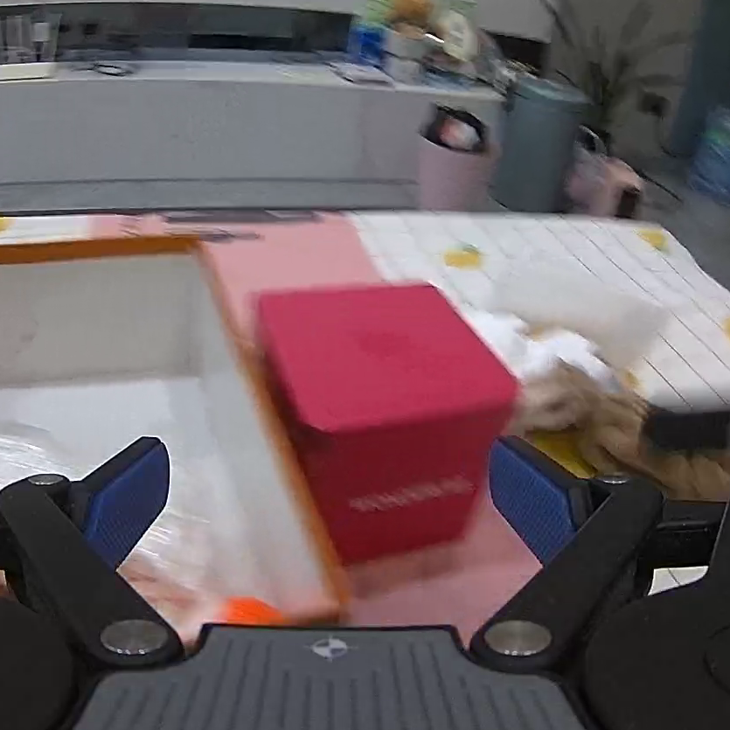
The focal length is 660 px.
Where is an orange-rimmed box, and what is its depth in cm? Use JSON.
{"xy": [220, 324], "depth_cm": 34.4}
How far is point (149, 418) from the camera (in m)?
0.416
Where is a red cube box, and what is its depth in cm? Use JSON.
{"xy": [387, 408], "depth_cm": 28.8}
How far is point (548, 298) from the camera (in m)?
0.499
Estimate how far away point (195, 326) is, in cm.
43.9
